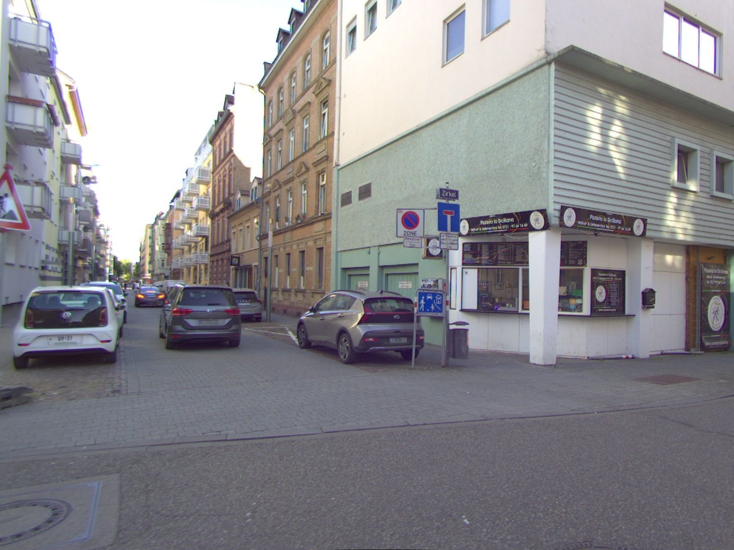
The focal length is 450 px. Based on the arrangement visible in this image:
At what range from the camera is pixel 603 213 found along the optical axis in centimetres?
1013

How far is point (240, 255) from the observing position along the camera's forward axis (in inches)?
1358

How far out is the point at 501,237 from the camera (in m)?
11.6

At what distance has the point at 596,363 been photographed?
972 cm

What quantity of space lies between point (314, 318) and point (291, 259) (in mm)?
13626

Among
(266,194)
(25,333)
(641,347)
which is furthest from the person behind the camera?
(266,194)

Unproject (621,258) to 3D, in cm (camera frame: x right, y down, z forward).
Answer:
(658, -41, 1142)

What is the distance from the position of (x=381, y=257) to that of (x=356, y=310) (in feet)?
21.9

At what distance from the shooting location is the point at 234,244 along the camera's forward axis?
3632 centimetres

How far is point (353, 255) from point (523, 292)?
7.79 metres

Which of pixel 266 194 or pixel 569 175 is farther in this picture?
pixel 266 194

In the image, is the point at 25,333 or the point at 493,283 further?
the point at 493,283

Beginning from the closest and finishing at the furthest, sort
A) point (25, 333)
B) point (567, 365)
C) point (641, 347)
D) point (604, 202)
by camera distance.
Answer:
point (25, 333)
point (567, 365)
point (604, 202)
point (641, 347)

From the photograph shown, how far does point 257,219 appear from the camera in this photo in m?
30.5

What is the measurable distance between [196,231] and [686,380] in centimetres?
4635

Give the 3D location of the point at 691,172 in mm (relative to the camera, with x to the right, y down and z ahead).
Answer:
(8710, -2650, 11831)

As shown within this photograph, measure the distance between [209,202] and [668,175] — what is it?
42715 mm

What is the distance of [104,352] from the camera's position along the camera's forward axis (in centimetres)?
879

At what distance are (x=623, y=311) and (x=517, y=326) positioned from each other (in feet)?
9.11

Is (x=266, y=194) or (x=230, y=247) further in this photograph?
(x=230, y=247)

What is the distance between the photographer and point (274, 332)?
48.8 ft

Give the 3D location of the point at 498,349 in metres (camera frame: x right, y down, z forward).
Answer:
(3.39, 1.83, 11.51)

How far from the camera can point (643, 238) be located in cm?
1123
